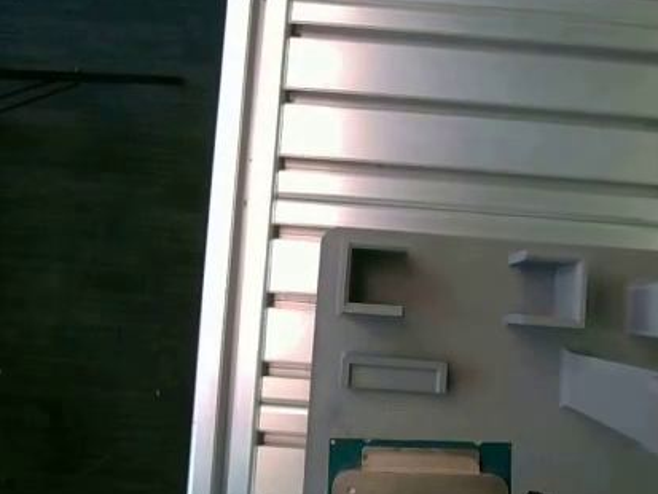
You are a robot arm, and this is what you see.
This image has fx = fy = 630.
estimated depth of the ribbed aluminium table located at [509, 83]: 14.5 in
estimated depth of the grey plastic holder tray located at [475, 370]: 13.7 in
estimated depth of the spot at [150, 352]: 47.6 in
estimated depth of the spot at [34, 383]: 48.1 in
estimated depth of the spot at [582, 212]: 14.2 in
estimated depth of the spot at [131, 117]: 49.6 in
